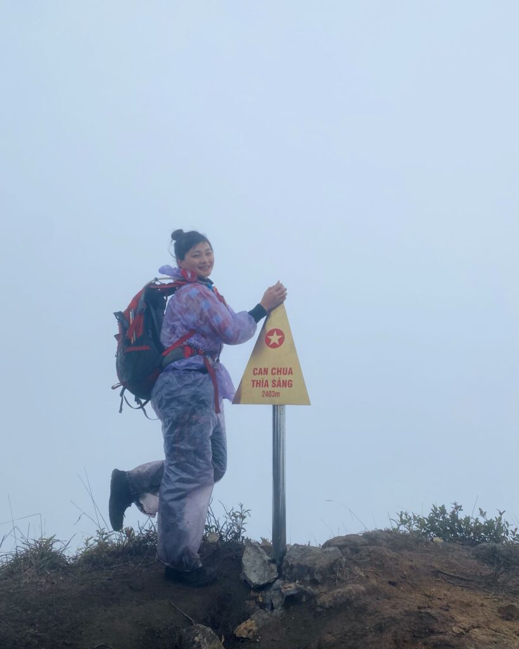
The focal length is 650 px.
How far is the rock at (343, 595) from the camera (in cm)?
382.8
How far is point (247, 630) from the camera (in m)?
3.87
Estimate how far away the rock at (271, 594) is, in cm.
413.3
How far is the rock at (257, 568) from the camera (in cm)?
434.0
